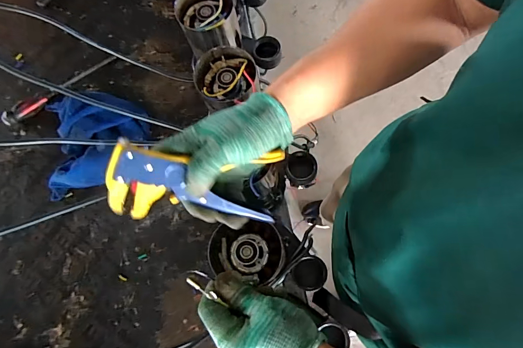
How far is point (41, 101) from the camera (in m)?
0.653
